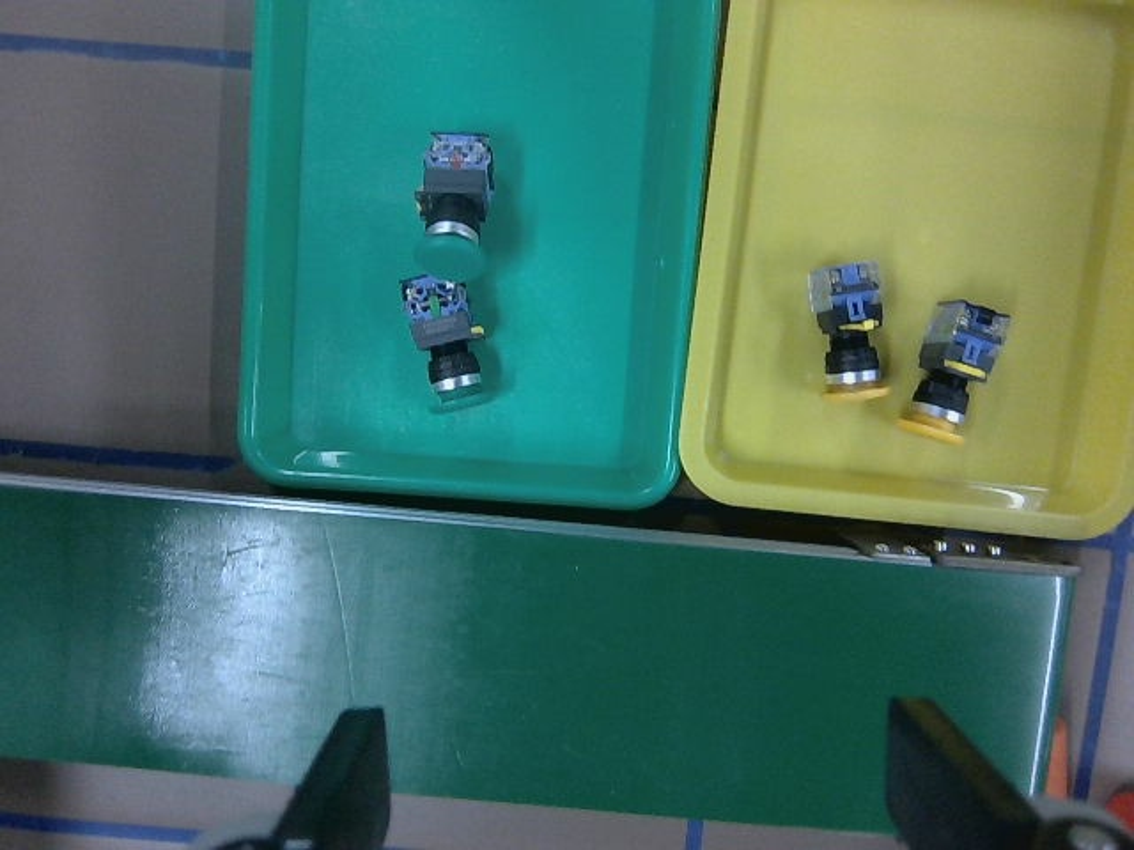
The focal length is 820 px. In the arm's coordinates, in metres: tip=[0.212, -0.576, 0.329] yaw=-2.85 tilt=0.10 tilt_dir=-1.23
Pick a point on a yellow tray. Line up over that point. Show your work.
Yellow tray: at (943, 140)
Going straight down, the gripper lands at: (598, 526)
Offset right in the image ≈ 0.205 m
Offset up in the image ≈ 0.213 m
Image right, in the arm's axes = (cos(yaw), sin(yaw)) = (cos(-2.85), sin(-2.85)) = (-0.958, -0.287)
Image up, in the arm's axes = (-sin(yaw), cos(yaw)) = (0.287, -0.958)
Move = offset right × image right + offset up × image up = 0.205 × (-0.958, -0.287) + 0.213 × (0.287, -0.958) = (-0.135, -0.263) m
New position = tip + move = (0.212, -0.576) + (-0.135, -0.263) = (0.077, -0.839) m
Distance to move = √((-0.135)² + (-0.263)²) = 0.296 m
Lined up before moving (within 0.02 m)? 0.296 ≥ 0.02, so no
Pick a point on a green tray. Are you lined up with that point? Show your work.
Green tray: at (589, 92)
Going straight down, the gripper lands at: (598, 526)
Offset right in the image ≈ 0.001 m
Offset up in the image ≈ 0.245 m
Image right, in the arm's axes = (cos(yaw), sin(yaw)) = (cos(-2.85), sin(-2.85)) = (-0.958, -0.287)
Image up, in the arm's axes = (-sin(yaw), cos(yaw)) = (0.287, -0.958)
Move = offset right × image right + offset up × image up = 0.001 × (-0.958, -0.287) + 0.245 × (0.287, -0.958) = (0.069, -0.235) m
New position = tip + move = (0.212, -0.576) + (0.069, -0.235) = (0.281, -0.811) m
Distance to move = √(0.069² + (-0.235)²) = 0.245 m
Lined up (within 0.02 m)? 0.245 ≥ 0.02, so no
